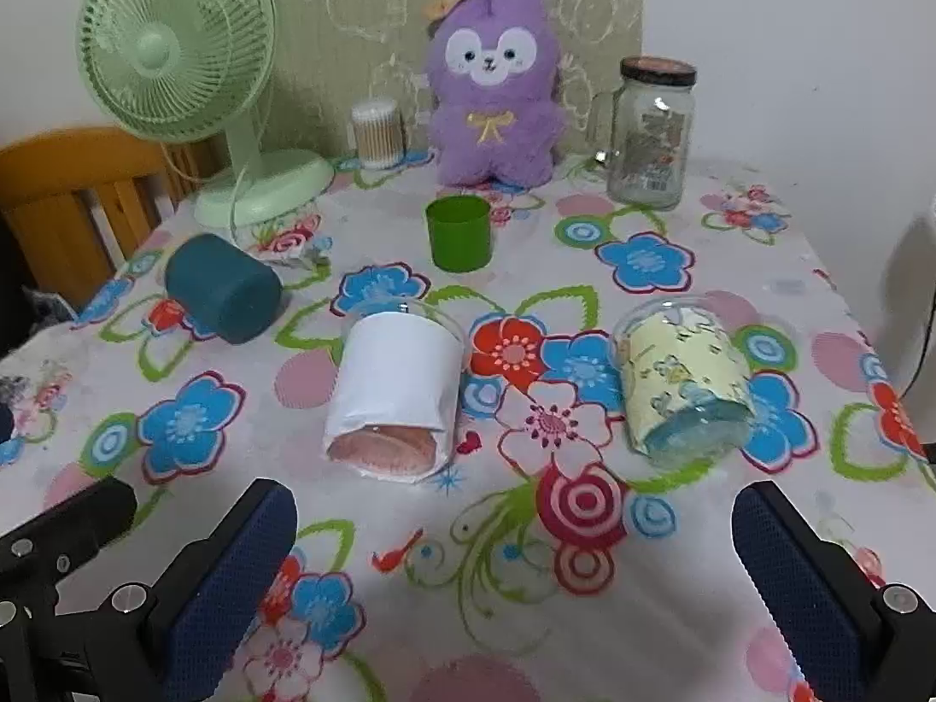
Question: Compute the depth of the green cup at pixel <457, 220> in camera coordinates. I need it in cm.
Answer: about 43.3 centimetres

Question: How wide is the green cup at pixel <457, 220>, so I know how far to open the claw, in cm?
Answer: about 4.8 centimetres

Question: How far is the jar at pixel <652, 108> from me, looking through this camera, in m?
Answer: about 0.436 metres

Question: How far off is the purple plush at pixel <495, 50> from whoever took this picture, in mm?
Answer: about 471 millimetres

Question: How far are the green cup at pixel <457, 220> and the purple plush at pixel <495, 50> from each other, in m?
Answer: about 0.194 metres

